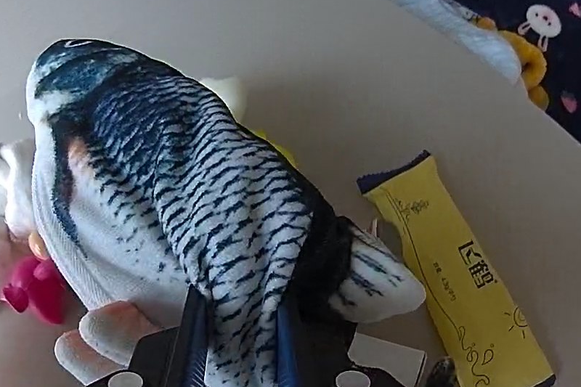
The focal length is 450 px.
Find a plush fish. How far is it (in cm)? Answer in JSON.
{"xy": [157, 198], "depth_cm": 12.3}
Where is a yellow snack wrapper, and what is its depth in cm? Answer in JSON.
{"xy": [500, 365], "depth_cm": 17.1}
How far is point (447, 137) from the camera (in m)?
0.263
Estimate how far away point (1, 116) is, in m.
0.362
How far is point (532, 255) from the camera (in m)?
0.207
